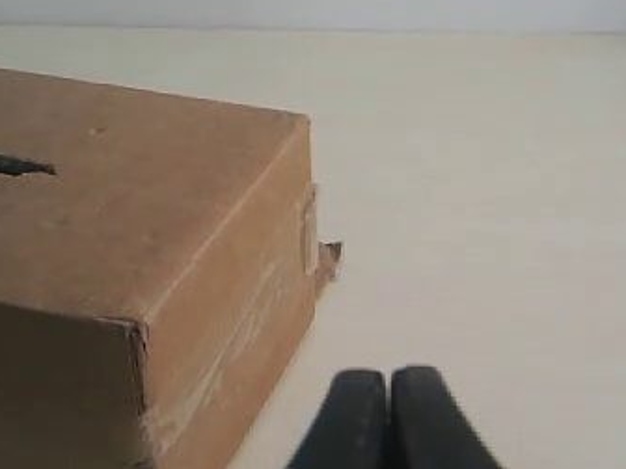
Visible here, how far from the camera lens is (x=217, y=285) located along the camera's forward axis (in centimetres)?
29.9

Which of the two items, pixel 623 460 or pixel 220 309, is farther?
pixel 623 460

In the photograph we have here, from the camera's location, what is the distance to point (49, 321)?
0.27m

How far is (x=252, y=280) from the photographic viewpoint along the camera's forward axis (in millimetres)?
324

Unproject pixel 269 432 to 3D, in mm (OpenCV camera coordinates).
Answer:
(-16, 76, 359)

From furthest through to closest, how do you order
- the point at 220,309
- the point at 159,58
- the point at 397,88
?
the point at 159,58
the point at 397,88
the point at 220,309

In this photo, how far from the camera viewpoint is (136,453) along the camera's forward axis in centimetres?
28.6

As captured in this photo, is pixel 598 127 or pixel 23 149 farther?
pixel 598 127

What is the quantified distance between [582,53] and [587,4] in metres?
0.04

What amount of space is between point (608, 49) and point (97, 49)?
364mm

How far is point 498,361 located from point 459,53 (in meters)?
0.31

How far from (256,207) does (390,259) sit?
14.4 cm

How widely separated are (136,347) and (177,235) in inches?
1.64

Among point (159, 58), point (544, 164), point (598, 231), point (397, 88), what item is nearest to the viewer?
point (598, 231)

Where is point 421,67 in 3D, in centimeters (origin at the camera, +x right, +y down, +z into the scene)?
(7.5, -11.4, 62.0)

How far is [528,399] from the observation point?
36.7 centimetres

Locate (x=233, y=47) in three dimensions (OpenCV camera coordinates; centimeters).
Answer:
(-5.7, -13.5, 66.0)

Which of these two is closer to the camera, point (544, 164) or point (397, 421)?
point (397, 421)

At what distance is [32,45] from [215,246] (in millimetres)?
443

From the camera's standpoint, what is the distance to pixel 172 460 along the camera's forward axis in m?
0.30

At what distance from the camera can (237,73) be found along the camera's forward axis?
62.4cm

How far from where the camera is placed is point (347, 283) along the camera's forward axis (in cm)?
43.0

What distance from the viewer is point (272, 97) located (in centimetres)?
59.1
